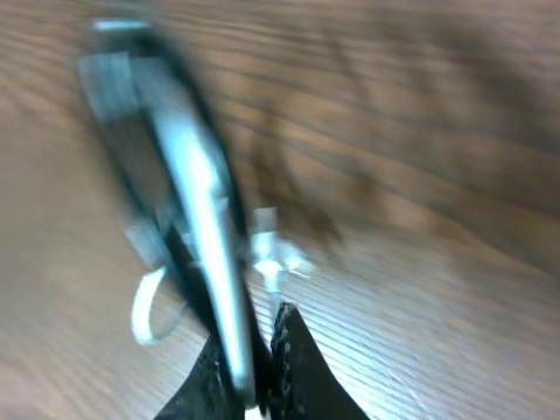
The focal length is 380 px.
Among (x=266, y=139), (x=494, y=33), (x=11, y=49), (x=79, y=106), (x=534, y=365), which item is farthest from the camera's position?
(x=11, y=49)

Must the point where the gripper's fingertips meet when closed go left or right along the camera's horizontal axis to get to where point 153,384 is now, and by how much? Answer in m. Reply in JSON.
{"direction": "left", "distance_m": 0.067}

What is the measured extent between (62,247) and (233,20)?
19.8 cm

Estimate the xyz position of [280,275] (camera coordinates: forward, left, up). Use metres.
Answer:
(0.198, 0.000, -0.034)

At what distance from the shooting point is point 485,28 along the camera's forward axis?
0.177 m

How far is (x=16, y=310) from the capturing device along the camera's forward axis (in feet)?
0.902

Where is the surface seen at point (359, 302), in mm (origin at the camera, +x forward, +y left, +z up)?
(181, -37, -44)

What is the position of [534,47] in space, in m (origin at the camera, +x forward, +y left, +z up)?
(0.169, -0.108, 0.070)

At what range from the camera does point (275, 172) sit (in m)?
0.207

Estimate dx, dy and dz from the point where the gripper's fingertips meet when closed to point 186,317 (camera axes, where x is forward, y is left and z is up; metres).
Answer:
(0.121, 0.047, -0.028)

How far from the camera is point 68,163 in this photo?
10.74 inches

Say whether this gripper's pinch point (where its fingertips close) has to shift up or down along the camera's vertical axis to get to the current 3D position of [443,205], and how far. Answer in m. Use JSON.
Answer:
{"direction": "up", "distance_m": 0.036}

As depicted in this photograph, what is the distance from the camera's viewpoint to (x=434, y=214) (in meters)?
0.174

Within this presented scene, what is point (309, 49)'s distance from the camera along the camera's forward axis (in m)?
0.209

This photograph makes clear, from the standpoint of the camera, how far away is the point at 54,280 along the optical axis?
263 mm

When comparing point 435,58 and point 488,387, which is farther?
point 435,58

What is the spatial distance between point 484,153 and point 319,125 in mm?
77

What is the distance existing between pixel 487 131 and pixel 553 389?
105 millimetres

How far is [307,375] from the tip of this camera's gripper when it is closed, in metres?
0.032

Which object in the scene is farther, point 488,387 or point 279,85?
point 279,85

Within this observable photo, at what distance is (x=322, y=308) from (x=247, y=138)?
10.2cm

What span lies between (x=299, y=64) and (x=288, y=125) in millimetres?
35

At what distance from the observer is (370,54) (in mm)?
196

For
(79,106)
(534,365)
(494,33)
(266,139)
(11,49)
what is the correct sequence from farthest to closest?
(11,49) > (79,106) > (266,139) > (494,33) > (534,365)

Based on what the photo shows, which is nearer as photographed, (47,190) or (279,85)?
(279,85)

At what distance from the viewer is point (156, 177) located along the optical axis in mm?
237

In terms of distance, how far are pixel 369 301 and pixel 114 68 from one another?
234 millimetres
